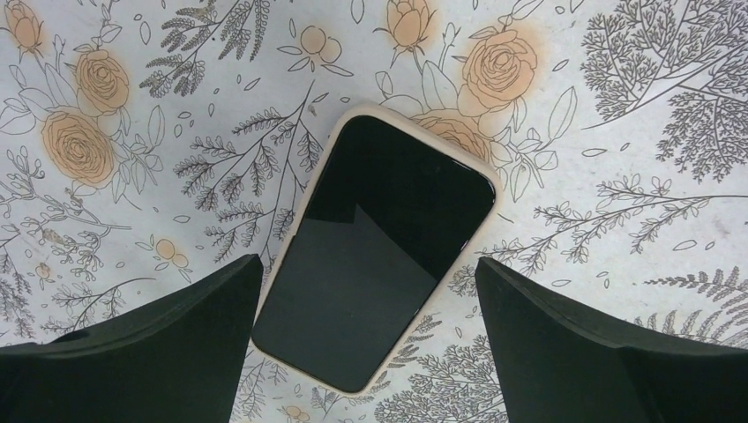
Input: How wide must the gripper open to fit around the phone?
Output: From the image, the width of the phone is estimated at 7.2 cm.
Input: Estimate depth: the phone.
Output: The phone has a depth from the camera of 16.1 cm.
